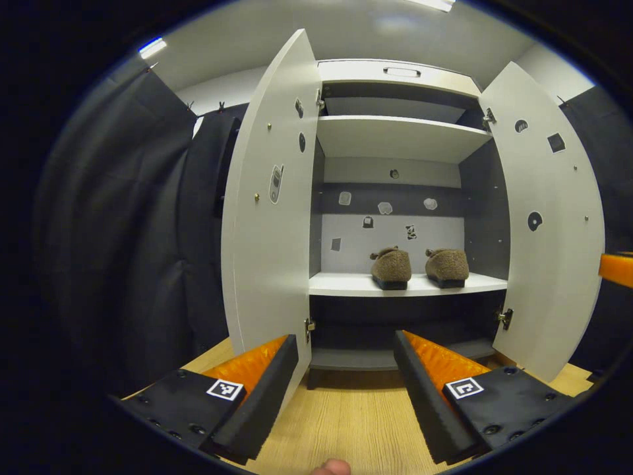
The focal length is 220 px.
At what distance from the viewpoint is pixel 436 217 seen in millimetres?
653

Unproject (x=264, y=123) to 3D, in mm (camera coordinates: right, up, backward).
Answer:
(-65, 148, -207)

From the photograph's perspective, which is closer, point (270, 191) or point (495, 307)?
point (270, 191)

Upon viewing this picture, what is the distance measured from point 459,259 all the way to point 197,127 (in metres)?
1.392

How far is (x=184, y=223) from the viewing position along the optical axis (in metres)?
0.839

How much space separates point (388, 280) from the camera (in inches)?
15.91

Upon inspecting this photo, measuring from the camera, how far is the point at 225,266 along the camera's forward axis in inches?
6.99

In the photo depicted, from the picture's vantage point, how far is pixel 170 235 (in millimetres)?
769

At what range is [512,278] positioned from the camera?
0.329 metres

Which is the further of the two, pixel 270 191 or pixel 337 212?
pixel 337 212

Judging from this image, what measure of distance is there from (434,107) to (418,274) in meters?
0.658

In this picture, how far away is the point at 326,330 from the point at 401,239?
1.430ft

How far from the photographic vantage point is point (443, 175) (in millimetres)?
637

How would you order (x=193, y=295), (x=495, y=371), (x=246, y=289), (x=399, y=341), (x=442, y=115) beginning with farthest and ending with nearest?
(x=193, y=295) > (x=442, y=115) > (x=246, y=289) > (x=399, y=341) > (x=495, y=371)

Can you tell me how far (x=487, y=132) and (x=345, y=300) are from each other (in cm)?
76.9

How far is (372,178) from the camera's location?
68.9 cm

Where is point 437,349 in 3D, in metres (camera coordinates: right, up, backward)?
(0.072, -0.080, -0.097)

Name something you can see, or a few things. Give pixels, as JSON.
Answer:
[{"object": "white shelf", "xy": [345, 285]}]
